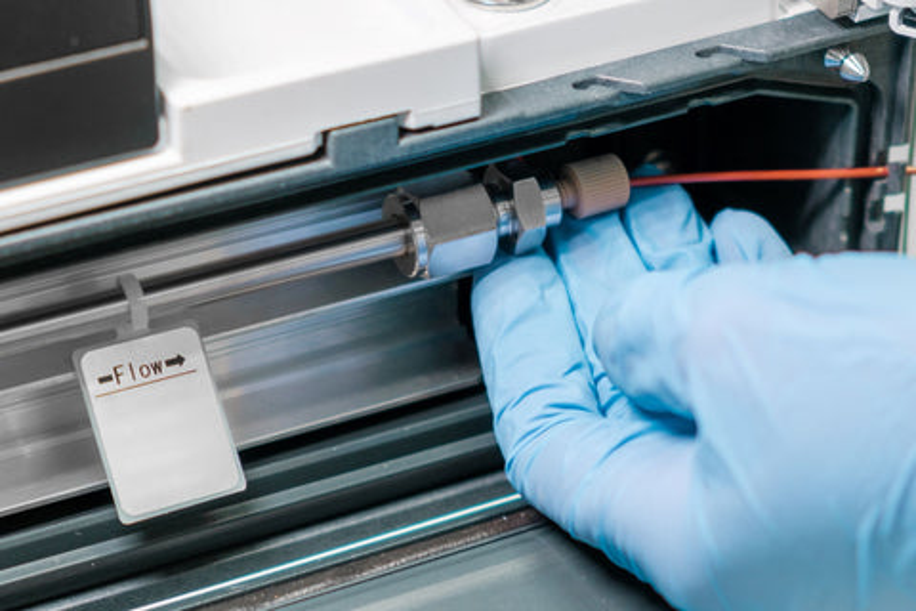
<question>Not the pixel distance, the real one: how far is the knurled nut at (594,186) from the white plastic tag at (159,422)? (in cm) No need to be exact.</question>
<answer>9 cm</answer>
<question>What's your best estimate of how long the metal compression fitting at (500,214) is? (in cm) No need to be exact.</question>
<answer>5 cm</answer>
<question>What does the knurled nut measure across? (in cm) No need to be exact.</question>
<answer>1 cm</answer>
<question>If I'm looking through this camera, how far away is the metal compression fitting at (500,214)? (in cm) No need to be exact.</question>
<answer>33 cm</answer>
